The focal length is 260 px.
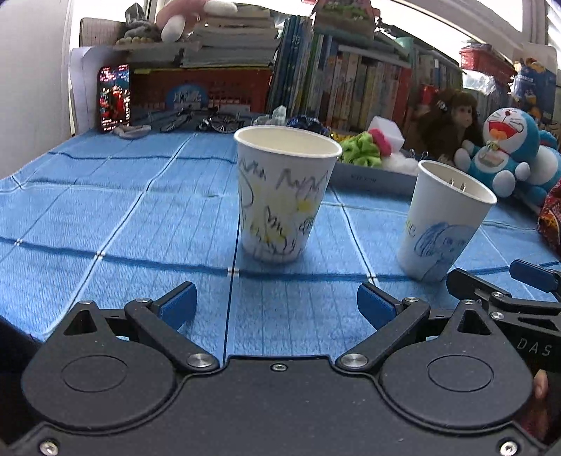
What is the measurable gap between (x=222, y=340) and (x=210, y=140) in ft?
1.202

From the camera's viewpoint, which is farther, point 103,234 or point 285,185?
point 103,234

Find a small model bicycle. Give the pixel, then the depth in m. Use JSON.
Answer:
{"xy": [219, 121], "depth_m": 0.524}

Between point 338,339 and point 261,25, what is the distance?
63.0 cm

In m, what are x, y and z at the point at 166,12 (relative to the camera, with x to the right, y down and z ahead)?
(-0.262, -0.489, 0.423)

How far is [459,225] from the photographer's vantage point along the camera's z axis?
0.169 meters

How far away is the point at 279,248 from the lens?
19.7 cm

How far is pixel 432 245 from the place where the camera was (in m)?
0.188

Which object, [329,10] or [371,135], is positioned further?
[329,10]

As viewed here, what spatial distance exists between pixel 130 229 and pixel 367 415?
227 mm

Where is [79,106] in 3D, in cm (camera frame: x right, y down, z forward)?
(-41.8, -24.1, 38.9)

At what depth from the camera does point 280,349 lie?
5.53 inches

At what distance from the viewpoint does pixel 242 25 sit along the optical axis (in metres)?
0.476

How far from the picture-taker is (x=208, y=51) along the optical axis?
1.588 feet

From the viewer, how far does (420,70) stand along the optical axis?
1.917 ft

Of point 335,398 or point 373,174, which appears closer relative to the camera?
point 335,398

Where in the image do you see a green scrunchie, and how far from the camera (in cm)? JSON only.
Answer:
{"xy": [359, 149], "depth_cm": 35.7}

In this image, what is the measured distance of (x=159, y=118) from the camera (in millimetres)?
534

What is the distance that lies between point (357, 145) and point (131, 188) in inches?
12.29
